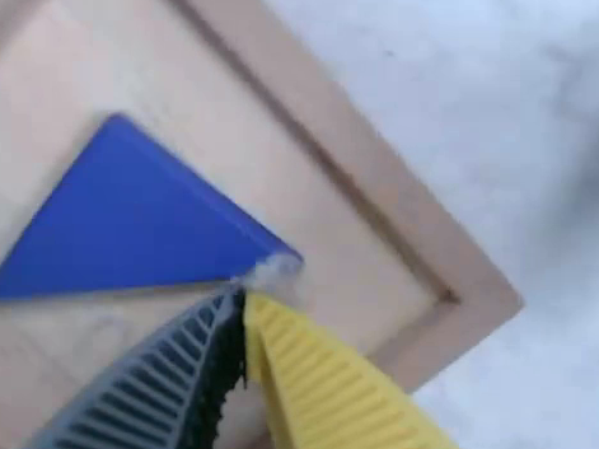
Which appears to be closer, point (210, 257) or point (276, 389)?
point (276, 389)

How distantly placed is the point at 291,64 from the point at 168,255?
47 millimetres

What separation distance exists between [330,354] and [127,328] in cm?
5.1

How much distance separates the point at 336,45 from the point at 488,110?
1.37 inches

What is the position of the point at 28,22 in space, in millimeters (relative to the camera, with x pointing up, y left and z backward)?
(40, 53, -110)

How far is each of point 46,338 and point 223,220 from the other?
0.05 m

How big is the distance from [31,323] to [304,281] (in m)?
0.06

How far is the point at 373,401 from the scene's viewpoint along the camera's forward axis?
95 mm

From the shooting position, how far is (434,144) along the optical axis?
0.12 m

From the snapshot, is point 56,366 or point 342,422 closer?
point 342,422

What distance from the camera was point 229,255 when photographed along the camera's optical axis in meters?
0.12

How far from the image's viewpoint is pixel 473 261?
12.1 cm

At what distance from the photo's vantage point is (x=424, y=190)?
116 mm

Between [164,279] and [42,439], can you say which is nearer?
[42,439]

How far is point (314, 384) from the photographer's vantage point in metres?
0.10

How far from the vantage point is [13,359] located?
0.13 m

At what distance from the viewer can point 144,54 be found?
0.373 ft

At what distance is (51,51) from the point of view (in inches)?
4.42

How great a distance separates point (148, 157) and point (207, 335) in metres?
0.04

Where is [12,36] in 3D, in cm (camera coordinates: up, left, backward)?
(3.7, 5.6, -11.0)

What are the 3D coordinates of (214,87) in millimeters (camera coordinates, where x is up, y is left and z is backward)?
(28, 17, -116)
